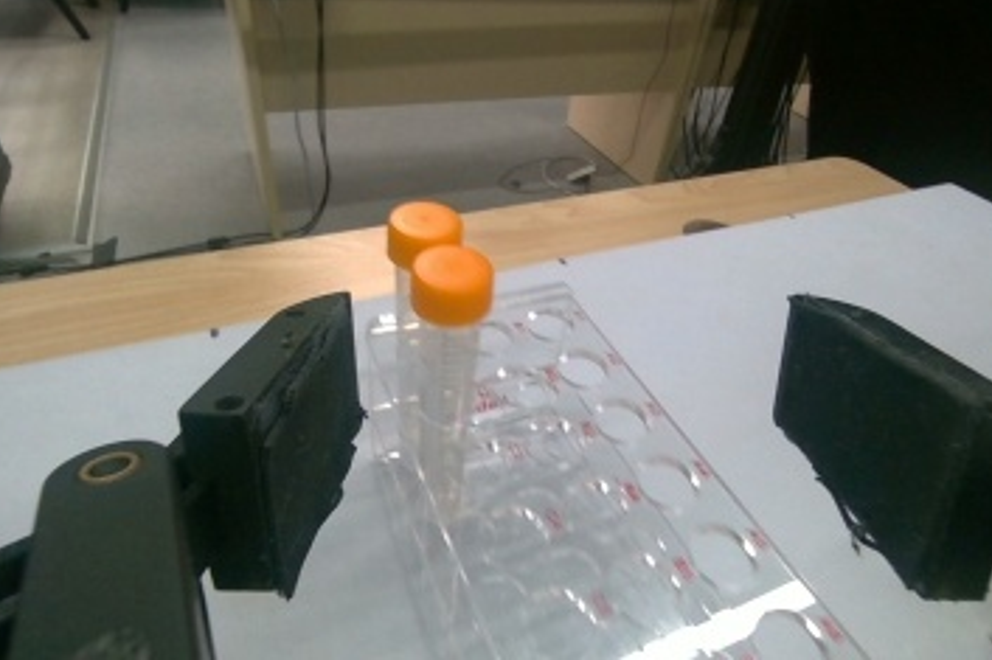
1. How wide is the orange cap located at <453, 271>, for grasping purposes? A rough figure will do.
around 0.02 meters
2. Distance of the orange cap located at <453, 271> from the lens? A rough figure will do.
around 0.15 meters
